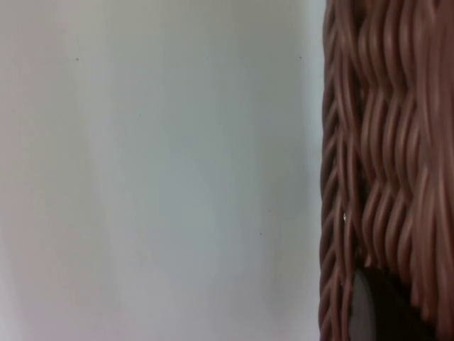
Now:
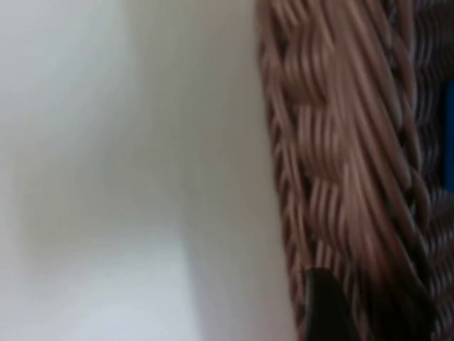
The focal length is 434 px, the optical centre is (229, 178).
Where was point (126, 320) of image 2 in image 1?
out of view
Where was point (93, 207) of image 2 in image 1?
out of view
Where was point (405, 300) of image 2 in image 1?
on the gripper
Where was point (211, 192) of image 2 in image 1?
out of view
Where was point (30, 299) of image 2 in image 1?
out of view
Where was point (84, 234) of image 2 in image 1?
out of view
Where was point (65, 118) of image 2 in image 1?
out of view
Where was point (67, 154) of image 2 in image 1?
out of view
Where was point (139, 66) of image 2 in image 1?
out of view
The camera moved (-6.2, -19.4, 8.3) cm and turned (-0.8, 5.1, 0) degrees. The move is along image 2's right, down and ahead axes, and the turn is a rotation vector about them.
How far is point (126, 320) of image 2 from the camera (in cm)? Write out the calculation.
In image 1: out of view, so can't triangulate
Depth by eye ≈ 13.9 cm
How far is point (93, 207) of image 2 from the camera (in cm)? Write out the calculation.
In image 1: out of view, so can't triangulate
Depth by eye ≈ 12.9 cm
